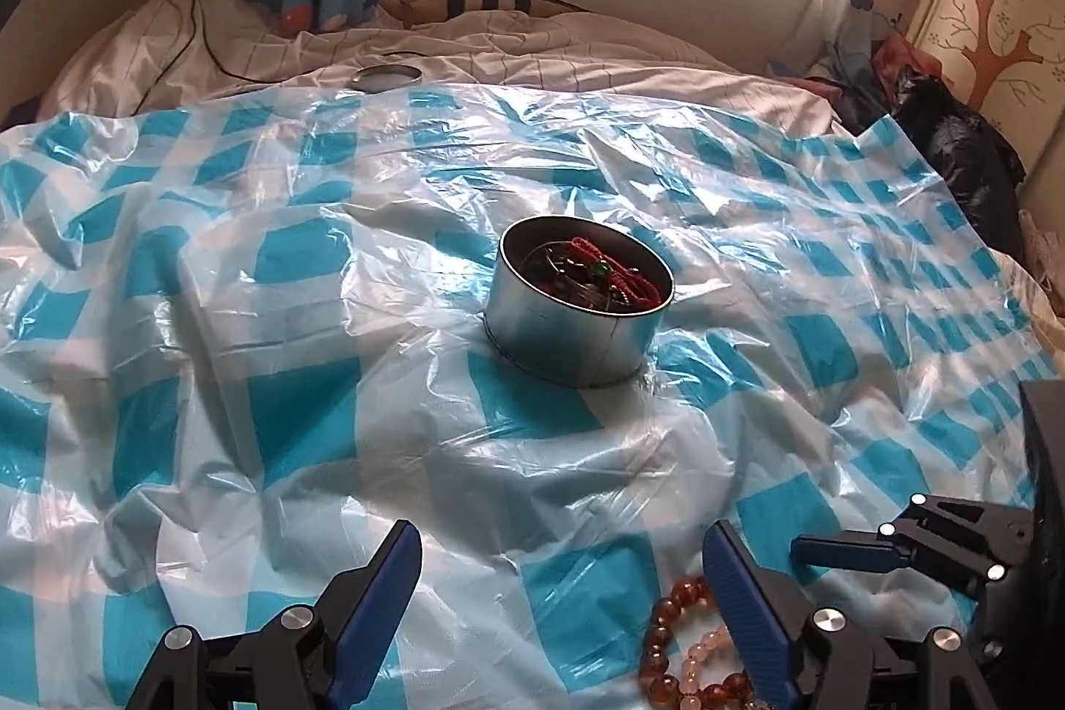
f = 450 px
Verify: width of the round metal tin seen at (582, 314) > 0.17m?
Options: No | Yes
No
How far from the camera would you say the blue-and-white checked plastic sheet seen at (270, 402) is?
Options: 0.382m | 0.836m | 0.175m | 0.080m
0.175m
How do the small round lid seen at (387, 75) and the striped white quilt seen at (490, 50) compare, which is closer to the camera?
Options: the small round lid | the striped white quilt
the small round lid
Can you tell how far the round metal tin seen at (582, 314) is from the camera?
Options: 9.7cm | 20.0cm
20.0cm
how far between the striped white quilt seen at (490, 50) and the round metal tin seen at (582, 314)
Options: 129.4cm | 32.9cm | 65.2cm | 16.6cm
65.2cm
